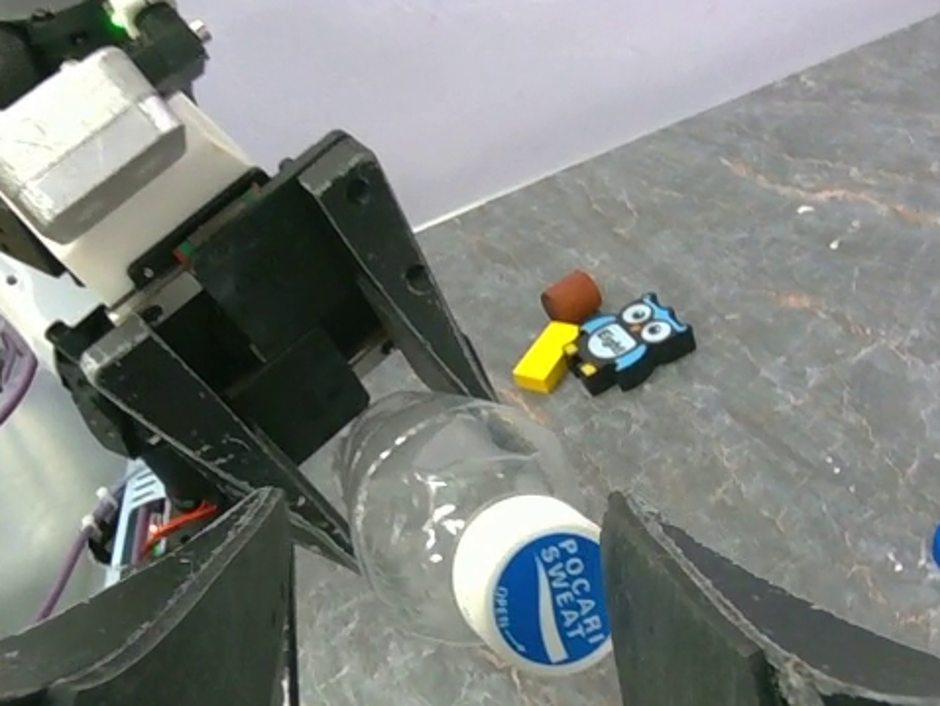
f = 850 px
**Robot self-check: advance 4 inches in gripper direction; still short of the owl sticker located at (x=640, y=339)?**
Yes.

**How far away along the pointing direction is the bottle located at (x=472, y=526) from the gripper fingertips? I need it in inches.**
0.3

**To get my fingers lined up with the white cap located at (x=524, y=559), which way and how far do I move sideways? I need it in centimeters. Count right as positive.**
1.4

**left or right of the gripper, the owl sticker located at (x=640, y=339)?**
right

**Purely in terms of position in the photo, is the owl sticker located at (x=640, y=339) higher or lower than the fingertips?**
Higher.

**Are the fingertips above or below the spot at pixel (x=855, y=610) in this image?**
Above.

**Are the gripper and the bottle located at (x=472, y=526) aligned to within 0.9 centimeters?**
No.

